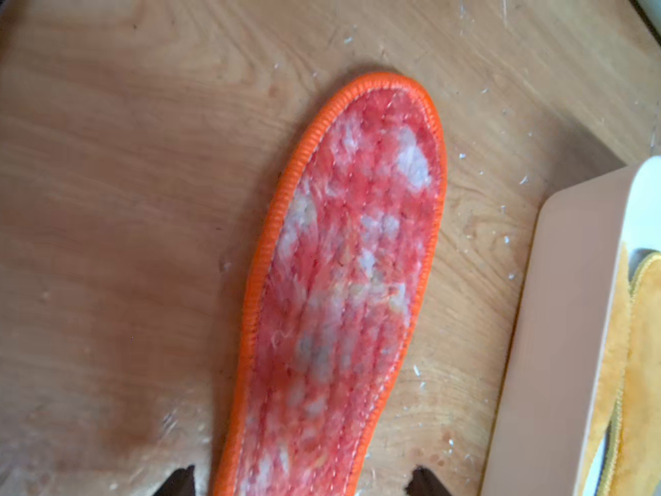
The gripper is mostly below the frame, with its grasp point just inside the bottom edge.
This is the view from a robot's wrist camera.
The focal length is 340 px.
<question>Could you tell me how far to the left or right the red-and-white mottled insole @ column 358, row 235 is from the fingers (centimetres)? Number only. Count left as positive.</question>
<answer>-2.3</answer>
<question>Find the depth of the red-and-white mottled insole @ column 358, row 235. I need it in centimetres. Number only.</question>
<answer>12.7</answer>
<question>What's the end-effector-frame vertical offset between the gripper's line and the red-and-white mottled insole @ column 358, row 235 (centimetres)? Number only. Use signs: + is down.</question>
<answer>-4.8</answer>
